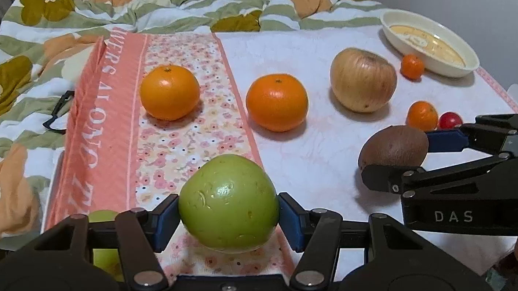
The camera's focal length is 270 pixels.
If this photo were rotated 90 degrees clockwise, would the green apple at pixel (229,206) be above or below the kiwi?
above
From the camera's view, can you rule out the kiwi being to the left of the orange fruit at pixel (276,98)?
yes
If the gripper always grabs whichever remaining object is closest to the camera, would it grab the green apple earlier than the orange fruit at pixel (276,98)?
yes
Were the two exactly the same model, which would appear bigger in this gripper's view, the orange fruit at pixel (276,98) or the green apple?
the green apple
